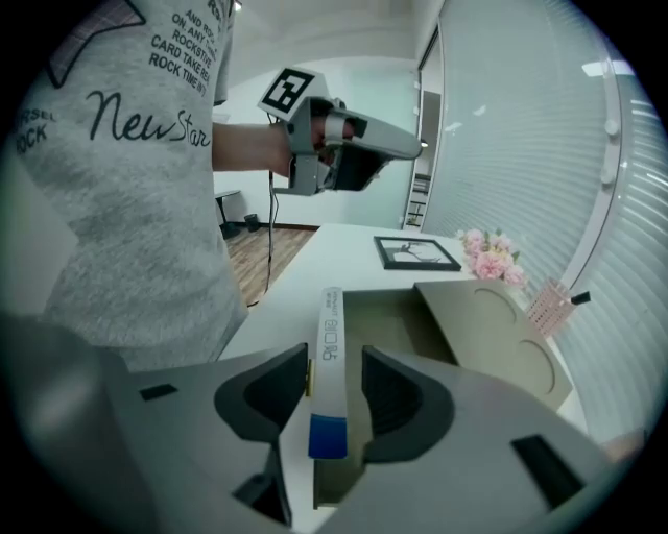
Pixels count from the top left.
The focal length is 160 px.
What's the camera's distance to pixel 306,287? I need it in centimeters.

28.4cm

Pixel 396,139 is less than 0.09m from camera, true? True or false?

false

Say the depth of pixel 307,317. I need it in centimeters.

22.9cm

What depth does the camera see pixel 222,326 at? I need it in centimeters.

18.3cm

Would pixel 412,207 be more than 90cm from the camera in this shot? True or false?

true

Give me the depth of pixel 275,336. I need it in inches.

7.8in

